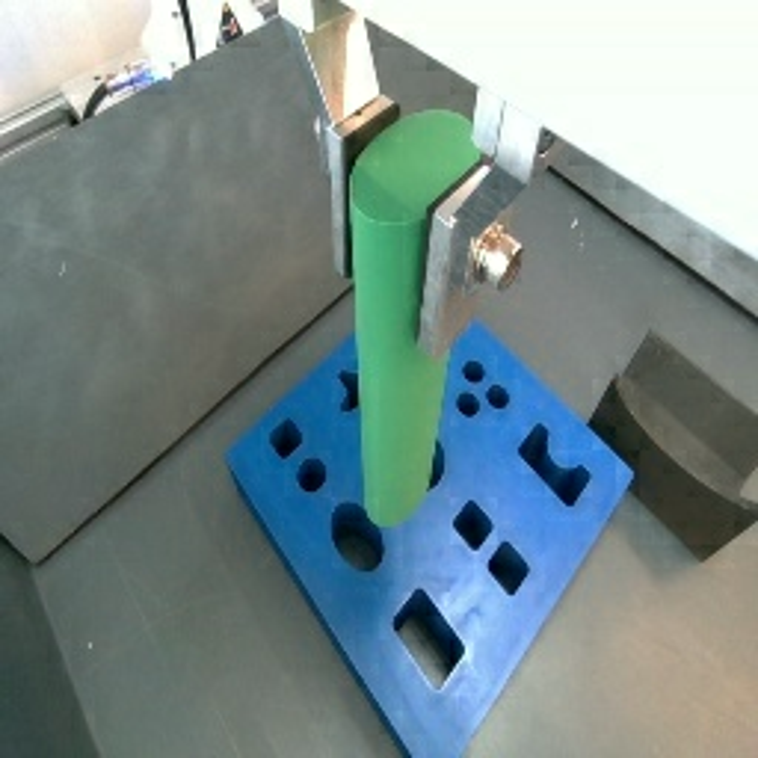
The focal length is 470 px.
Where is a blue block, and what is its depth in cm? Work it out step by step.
Location: (448, 504)
Edges: (323, 623), (551, 395)
Size in pixels = sqrt((551 - 323)^2 + (623 - 395)^2) = 322 px
Real size ≈ 23.0 cm
Distance from the camera = focal length * real size / size in pixels = 470 * 23.0 / 322 = 33.6 cm
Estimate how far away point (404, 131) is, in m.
0.14
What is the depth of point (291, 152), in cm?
45.6
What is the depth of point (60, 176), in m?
0.36
